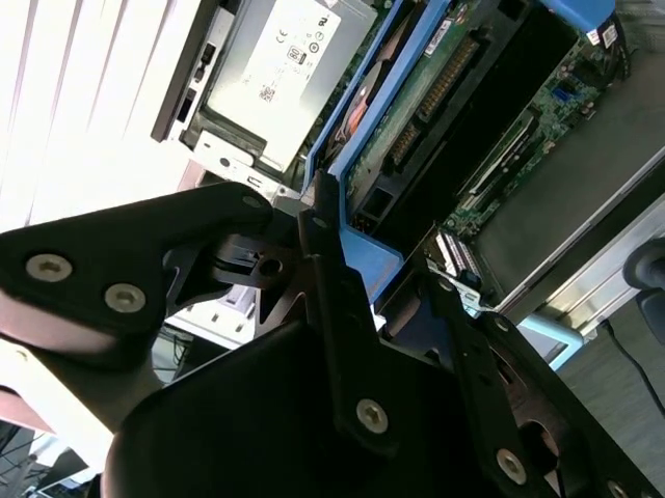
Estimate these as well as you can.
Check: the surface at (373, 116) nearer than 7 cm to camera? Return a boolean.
False
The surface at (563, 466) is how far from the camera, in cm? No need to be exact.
9 cm.
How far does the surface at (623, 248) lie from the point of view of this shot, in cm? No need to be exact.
54 cm.
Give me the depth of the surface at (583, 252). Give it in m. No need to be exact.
0.35 m.
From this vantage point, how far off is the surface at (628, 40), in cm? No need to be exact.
41 cm.
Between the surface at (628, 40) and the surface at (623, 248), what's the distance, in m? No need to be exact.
0.27 m.
